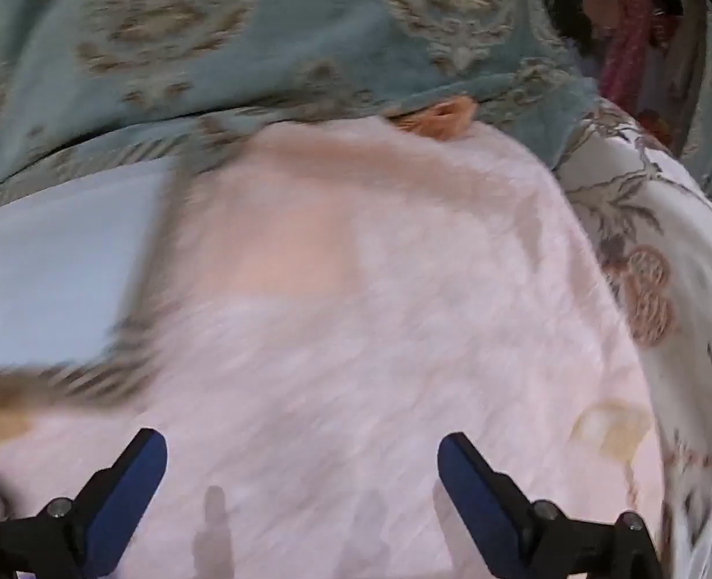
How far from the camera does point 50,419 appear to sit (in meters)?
0.139

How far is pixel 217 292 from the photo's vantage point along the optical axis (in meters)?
0.208

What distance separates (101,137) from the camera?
293 millimetres

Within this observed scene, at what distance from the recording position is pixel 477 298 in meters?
0.224

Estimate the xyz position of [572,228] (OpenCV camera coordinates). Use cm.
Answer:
(19.8, -6.0, 27.4)

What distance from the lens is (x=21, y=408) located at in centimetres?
13.9

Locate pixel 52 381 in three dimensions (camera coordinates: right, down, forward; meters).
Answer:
(-0.177, 0.049, 0.146)

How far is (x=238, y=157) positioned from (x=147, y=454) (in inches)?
11.22

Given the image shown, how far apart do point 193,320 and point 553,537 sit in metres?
0.203

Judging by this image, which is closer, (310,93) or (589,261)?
(589,261)

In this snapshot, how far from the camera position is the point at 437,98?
13.57 inches

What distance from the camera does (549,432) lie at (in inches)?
6.52

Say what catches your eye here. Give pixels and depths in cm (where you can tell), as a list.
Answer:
- box (26, 287): 19.9 cm
- floral cover (690, 287)

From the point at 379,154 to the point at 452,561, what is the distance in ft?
0.894

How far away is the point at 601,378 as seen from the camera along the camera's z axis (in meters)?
0.194

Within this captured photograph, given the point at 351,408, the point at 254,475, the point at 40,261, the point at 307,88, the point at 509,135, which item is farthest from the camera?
the point at 509,135

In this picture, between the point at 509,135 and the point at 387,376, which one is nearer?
the point at 387,376

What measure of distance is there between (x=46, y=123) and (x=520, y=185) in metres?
0.505
